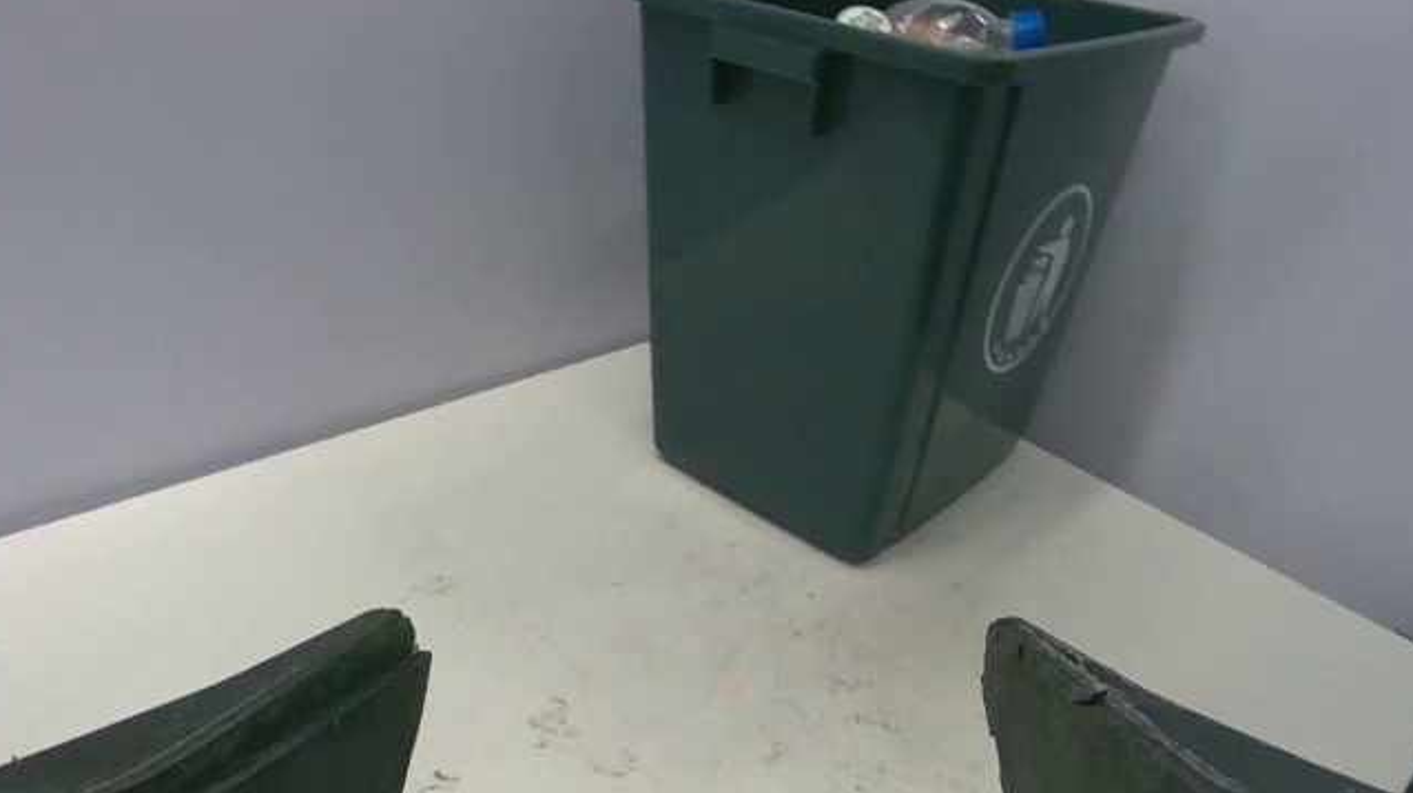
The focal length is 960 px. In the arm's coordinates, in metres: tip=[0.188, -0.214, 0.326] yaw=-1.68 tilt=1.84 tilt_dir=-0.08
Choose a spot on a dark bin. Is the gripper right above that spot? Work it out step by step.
Dark bin: at (889, 169)
Where the gripper would land: below the image
Error right in the image ≈ 0.088 m
Error up in the image ≈ 0.416 m
Image right, in the arm's axes = (cos(yaw), sin(yaw)) = (cos(-1.68), sin(-1.68)) = (-0.109, -0.994)
Image up, in the arm's axes = (-sin(yaw), cos(yaw)) = (0.994, -0.109)
Move = error right * image right + error up * image up = 0.088 * (-0.109, -0.994) + 0.416 * (0.994, -0.109) = (0.404, -0.133) m
New position = tip + move = (0.188, -0.214) + (0.404, -0.133) = (0.592, -0.347) m
Length of the move = sqrt(0.404^2 + (-0.133)^2) = 0.425 m
Lined up (within 0.02 m)? 0.425 >= 0.02, so no
